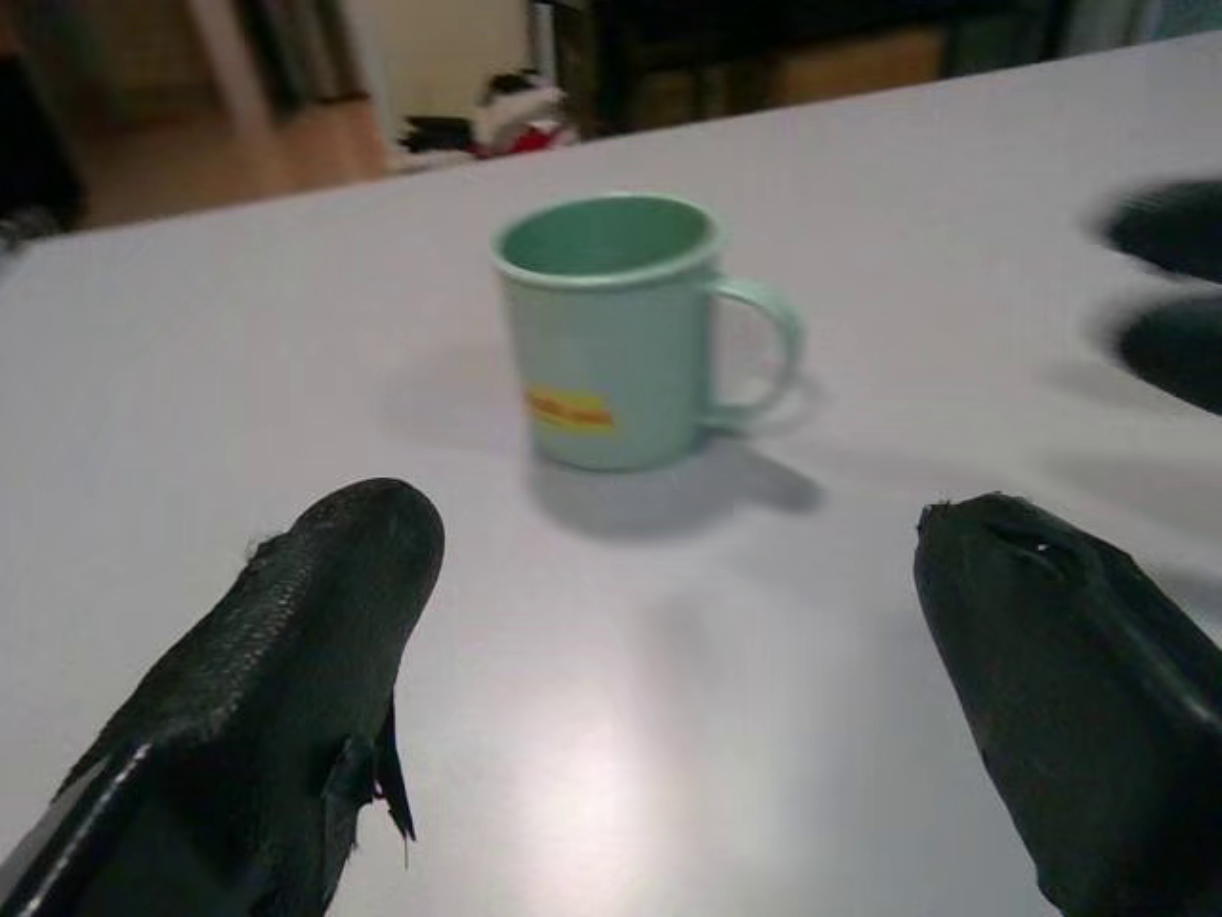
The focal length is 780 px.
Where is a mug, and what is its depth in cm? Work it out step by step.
Pixel: (634, 386)
Edges: (517, 354), (782, 297)
Size in pixels = sqrt((782 - 517)^2 + (354 - 297)^2) = 271 px
True size: about 9.3 cm
Distance from the camera = focal length * true size / size in pixels = 780 * 9.3 / 271 = 26.8 cm
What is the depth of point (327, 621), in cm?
6.9
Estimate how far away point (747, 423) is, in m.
0.316
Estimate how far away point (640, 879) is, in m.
0.182
